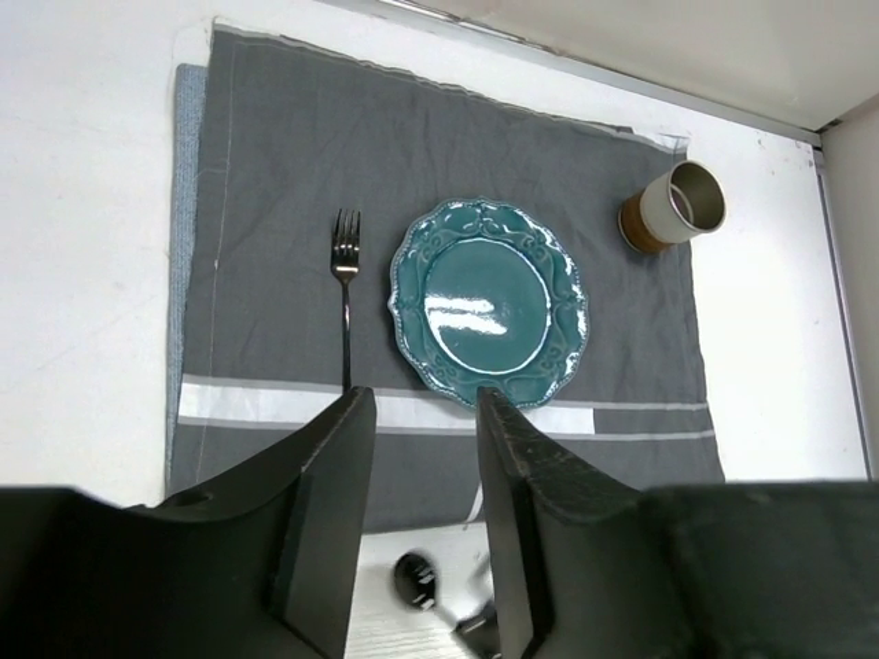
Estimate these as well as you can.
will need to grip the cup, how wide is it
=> 0.07 m
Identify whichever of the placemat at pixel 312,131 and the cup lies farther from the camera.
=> the cup
